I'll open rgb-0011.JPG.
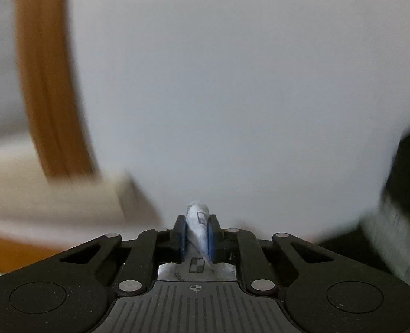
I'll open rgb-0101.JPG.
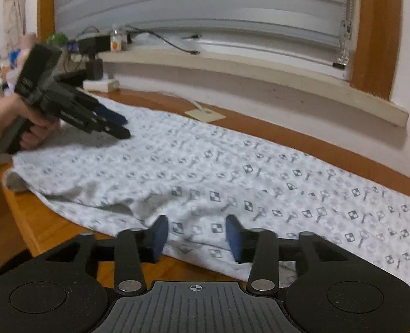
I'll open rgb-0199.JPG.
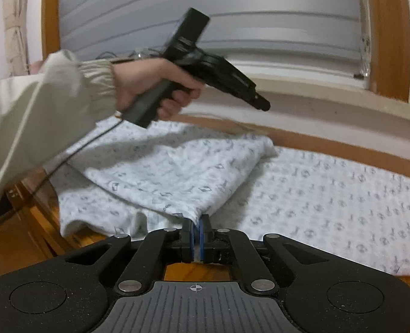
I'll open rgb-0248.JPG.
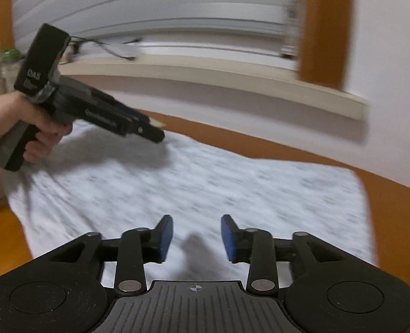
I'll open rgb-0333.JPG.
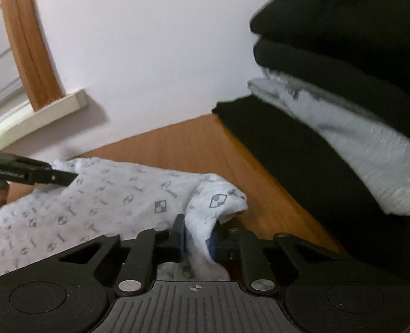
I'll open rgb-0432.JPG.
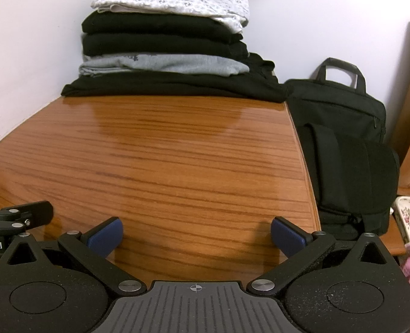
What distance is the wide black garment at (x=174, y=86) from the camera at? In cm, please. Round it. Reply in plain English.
The wide black garment at (x=174, y=86) lies at roughly 34 cm from the camera.
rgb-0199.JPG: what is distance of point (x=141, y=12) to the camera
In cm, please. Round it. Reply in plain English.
The camera is separated from point (x=141, y=12) by 62 cm.
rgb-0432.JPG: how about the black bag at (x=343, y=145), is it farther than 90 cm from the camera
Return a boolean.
false
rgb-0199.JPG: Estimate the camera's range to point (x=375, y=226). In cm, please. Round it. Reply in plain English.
The photo places point (x=375, y=226) at a depth of 18 cm.
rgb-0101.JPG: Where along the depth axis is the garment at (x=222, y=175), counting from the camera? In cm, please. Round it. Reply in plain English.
By my estimate, the garment at (x=222, y=175) is 26 cm from the camera.
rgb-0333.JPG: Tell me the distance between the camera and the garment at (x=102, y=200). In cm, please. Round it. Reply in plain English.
The photo places the garment at (x=102, y=200) at a depth of 19 cm.
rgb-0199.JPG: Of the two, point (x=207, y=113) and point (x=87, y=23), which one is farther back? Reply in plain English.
Ranking point (x=207, y=113) and point (x=87, y=23) by depth, the farther comes out as point (x=87, y=23).
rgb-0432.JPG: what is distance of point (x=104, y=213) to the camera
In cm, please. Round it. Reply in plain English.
The z-distance from the camera to point (x=104, y=213) is 16 cm.
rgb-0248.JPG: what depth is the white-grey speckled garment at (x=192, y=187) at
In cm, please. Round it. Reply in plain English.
The z-distance from the camera to the white-grey speckled garment at (x=192, y=187) is 23 cm.
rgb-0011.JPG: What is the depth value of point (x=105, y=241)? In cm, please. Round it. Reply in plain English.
The photo places point (x=105, y=241) at a depth of 8 cm.
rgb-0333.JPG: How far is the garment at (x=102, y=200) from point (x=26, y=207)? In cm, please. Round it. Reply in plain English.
Going straight from the garment at (x=102, y=200) to point (x=26, y=207) covers 12 cm.
